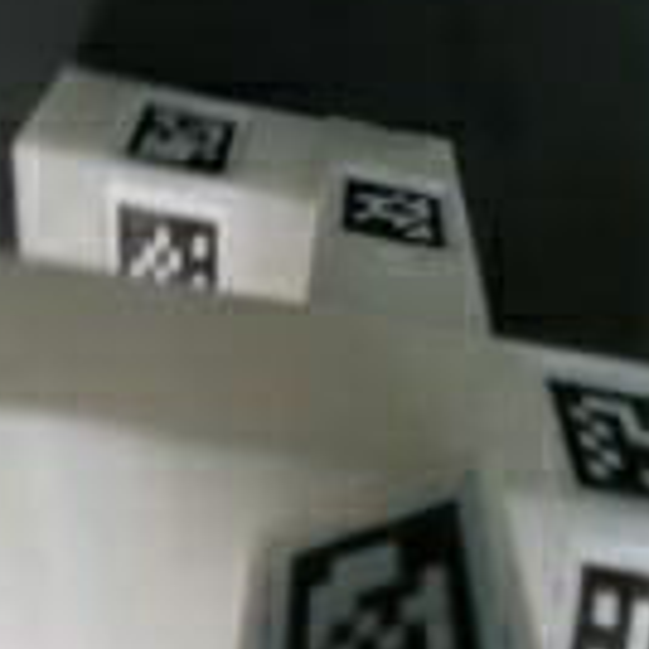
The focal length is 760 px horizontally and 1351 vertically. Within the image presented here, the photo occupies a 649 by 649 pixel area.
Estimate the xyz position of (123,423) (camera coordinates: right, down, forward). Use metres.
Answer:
(-0.026, 0.007, 0.101)

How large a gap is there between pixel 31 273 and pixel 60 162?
0.165ft

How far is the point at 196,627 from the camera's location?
0.344 feet

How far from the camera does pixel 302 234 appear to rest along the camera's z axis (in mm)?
168

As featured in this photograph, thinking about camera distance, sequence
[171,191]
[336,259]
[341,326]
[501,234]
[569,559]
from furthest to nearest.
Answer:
[501,234] > [171,191] > [336,259] > [341,326] > [569,559]

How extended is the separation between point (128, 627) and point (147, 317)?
2.6 centimetres

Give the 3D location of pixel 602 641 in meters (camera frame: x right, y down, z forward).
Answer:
(0.038, 0.024, 0.101)

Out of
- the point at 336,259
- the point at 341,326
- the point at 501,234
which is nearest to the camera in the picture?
the point at 341,326

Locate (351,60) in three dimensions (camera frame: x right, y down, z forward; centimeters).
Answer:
(0.7, -3.6, 18.7)

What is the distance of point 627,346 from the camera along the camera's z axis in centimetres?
19.7

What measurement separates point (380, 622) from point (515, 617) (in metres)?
0.015

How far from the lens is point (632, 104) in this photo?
184 millimetres

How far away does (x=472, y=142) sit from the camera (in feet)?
0.621

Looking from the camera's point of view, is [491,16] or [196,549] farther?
[491,16]

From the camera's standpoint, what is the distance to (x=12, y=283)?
11.9cm

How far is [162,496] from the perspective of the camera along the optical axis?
0.333 feet

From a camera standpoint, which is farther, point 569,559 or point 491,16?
point 491,16

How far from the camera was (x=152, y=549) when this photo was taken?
0.103m

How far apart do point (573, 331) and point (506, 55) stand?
0.149ft

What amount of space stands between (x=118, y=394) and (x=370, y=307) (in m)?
0.046

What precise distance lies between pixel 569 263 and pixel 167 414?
0.124 meters

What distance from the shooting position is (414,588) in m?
0.083

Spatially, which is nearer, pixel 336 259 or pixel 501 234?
pixel 336 259
